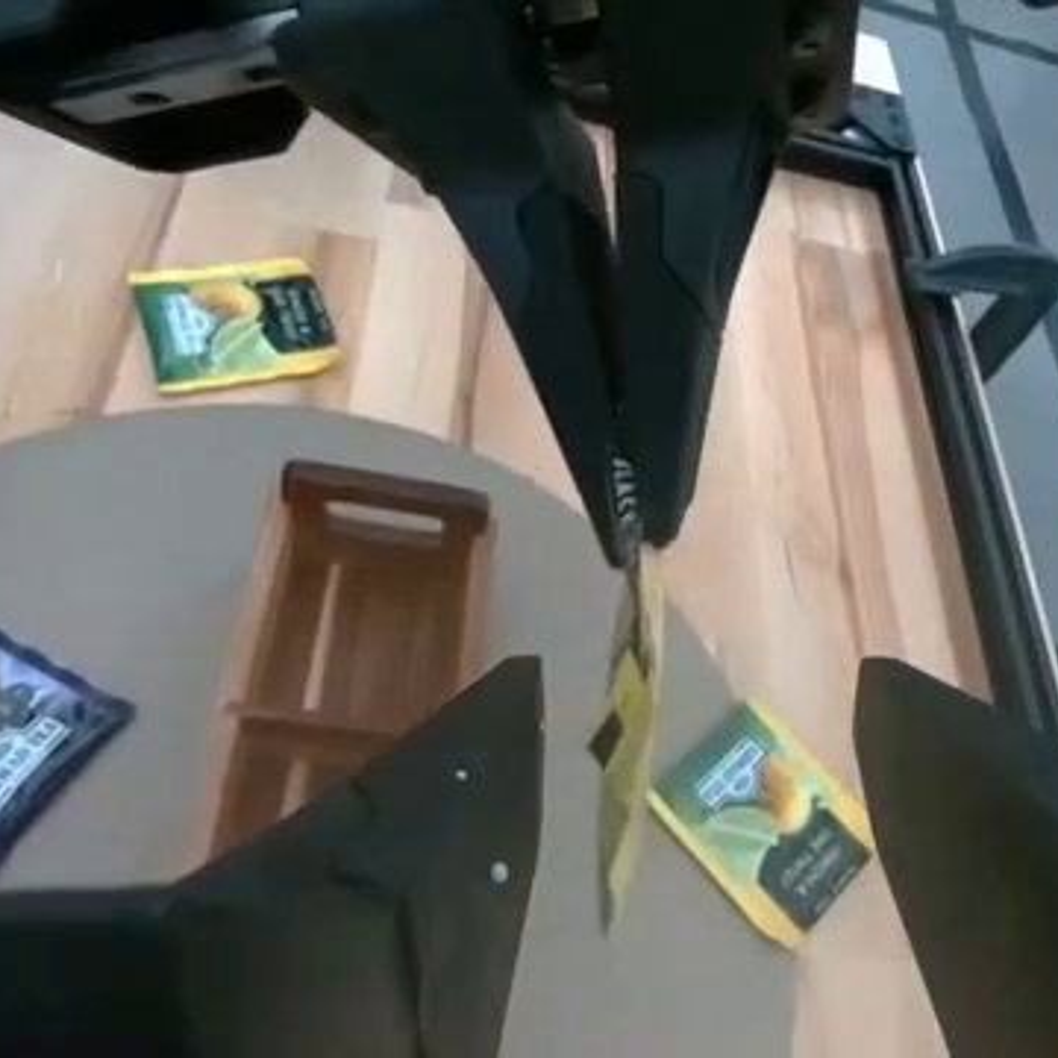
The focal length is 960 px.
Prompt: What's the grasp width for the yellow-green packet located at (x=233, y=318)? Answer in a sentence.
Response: Edge to edge, the yellow-green packet located at (x=233, y=318) spans 75 millimeters.

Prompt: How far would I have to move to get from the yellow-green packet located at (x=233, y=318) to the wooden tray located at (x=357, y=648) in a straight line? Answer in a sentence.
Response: In the real scene, the yellow-green packet located at (x=233, y=318) and the wooden tray located at (x=357, y=648) are separated by 163 millimeters, point to point.

